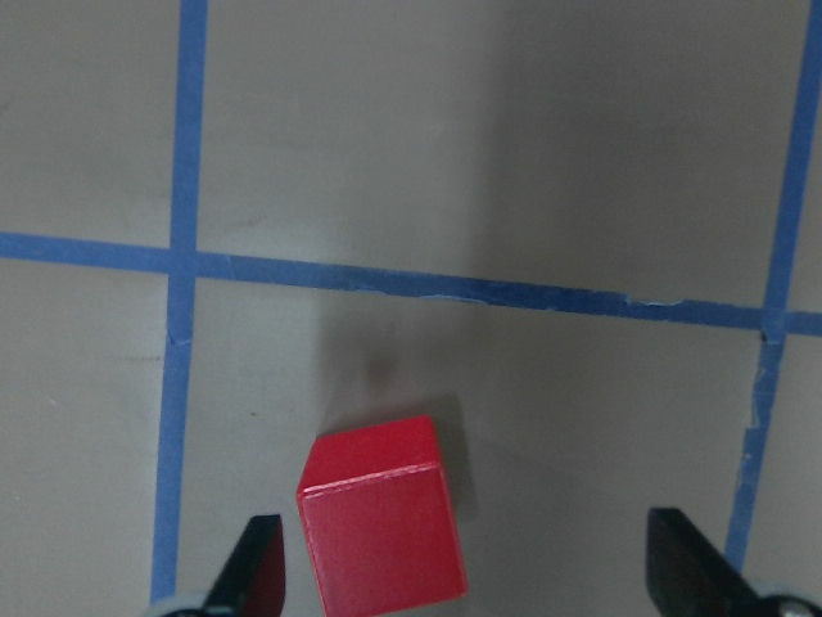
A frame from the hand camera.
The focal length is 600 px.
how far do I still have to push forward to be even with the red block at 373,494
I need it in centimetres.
3.4 cm.
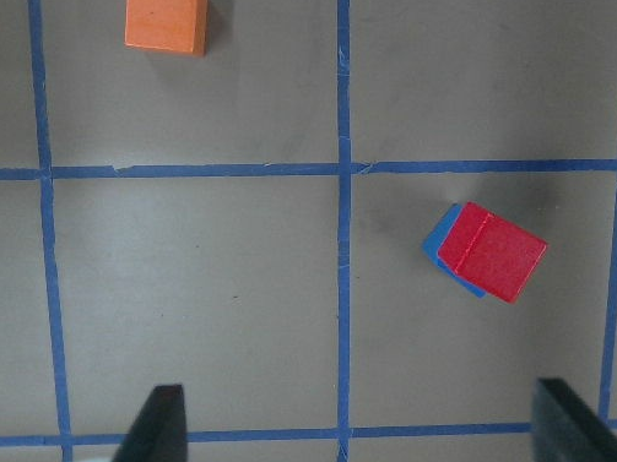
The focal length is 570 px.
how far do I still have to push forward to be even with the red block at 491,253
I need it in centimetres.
23.7 cm.
